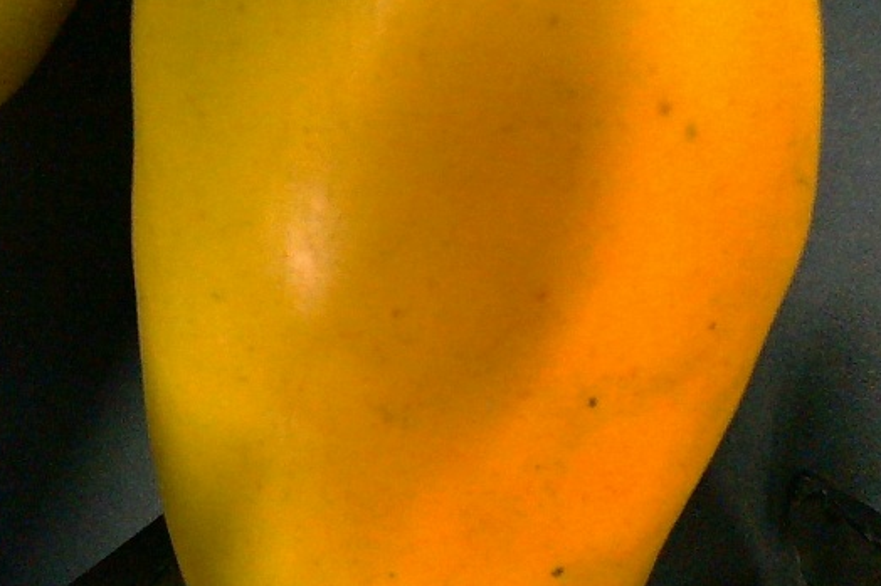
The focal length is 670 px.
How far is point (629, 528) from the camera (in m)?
0.059
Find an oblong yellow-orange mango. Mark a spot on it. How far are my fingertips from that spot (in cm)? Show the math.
Where the fingertips would meet: at (485, 462), depth ≈ 10.0 cm
Oblong yellow-orange mango: at (466, 304), depth ≈ 5.0 cm
Ahead = object depth - fingertip depth = 5.0 - 10.0 = -5.0 cm
Right of the fingertips ≈ -0.5 cm
Down from the fingertips ≈ -2.3 cm
Distance = sqrt(ahead^2 + right^2 + down^2) = sqrt((-5.0)^2 + (-0.5)^2 + (-2.3)^2) = 5.5 cm
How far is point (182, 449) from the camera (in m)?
0.060
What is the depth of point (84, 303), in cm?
11.0
